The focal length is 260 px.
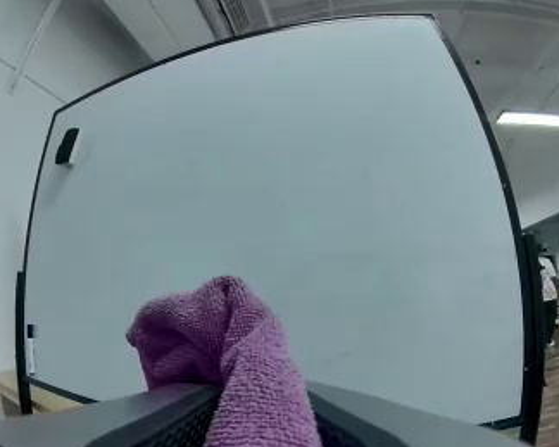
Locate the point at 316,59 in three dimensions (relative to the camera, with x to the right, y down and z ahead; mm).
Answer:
(85, -363, 535)

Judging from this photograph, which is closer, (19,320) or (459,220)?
(459,220)

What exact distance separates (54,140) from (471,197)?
1.116 metres

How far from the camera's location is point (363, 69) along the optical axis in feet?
1.661

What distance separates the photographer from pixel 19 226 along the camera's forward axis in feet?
2.799

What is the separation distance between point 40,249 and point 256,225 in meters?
0.638

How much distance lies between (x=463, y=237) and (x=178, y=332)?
0.450 meters

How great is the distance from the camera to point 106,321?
464 mm

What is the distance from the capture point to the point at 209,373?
94 mm

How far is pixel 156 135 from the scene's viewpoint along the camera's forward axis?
0.563m

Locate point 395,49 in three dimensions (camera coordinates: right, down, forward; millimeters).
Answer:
(260, -389, 510)

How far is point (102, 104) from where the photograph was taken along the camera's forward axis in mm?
650

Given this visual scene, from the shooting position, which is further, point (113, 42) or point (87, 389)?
point (113, 42)

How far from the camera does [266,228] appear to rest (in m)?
0.452

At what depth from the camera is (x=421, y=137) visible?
0.445 metres

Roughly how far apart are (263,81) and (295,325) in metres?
0.500

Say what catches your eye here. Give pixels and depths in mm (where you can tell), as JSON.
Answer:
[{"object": "board", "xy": [280, 216], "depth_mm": 453}, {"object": "cloth", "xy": [244, 399]}]

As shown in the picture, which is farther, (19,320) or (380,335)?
(19,320)
